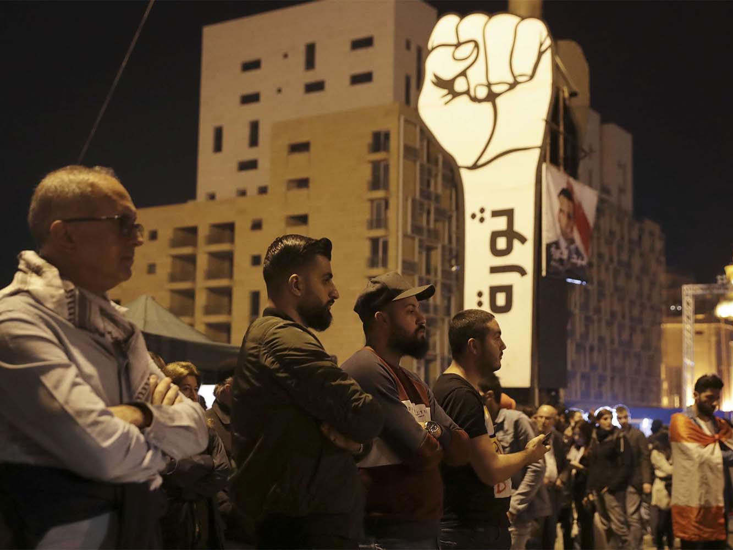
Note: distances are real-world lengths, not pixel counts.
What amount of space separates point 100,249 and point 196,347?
9.30 metres

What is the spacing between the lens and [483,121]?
15.1 meters

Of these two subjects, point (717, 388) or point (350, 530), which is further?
point (717, 388)

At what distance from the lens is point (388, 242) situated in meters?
47.5

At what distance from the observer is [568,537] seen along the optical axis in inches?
445

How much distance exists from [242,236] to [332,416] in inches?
1990

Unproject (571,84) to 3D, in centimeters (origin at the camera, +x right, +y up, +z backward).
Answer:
(508, 474, -2238)

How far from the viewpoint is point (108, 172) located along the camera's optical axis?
2.41 meters

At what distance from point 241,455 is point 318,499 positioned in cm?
33

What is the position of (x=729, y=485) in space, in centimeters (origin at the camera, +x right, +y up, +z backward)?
(281, -163, -697)

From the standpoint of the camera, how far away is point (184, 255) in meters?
55.5

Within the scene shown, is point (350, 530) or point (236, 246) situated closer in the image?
point (350, 530)

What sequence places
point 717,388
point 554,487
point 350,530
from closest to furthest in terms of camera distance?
point 350,530, point 717,388, point 554,487

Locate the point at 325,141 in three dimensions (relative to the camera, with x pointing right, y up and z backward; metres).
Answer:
(-2.31, 7.49, -50.72)

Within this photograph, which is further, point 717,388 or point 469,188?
point 469,188

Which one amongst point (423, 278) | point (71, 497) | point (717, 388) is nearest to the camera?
point (71, 497)

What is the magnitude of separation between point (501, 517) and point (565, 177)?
11878mm

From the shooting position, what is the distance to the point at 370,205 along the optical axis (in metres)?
48.9

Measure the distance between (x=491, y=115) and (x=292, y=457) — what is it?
12.7 meters

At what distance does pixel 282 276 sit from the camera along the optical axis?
3.34 metres

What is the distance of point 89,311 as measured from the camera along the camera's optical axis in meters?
2.21

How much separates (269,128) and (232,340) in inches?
591

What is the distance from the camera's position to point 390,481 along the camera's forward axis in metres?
3.59
